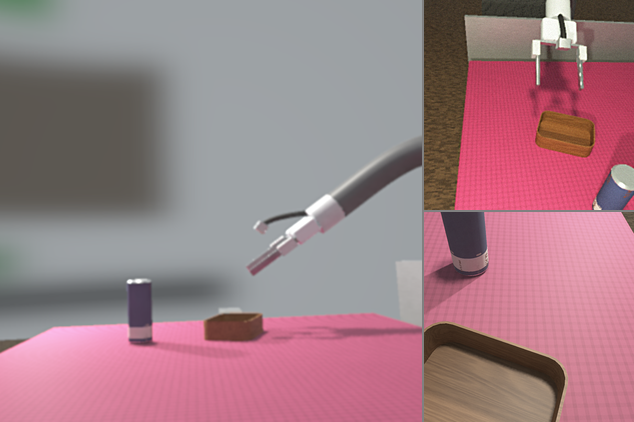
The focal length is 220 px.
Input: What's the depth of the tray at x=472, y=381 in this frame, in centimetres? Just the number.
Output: 23.1
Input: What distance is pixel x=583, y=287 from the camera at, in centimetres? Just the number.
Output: 33.6
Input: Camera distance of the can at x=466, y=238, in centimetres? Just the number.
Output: 27.7
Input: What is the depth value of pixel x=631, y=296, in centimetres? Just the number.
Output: 33.3
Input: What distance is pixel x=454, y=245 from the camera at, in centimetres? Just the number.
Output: 28.9
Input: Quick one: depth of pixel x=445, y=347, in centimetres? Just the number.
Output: 25.3
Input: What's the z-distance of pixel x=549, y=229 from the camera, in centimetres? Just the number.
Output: 42.9
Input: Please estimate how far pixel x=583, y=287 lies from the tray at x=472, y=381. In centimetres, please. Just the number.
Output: 21.1
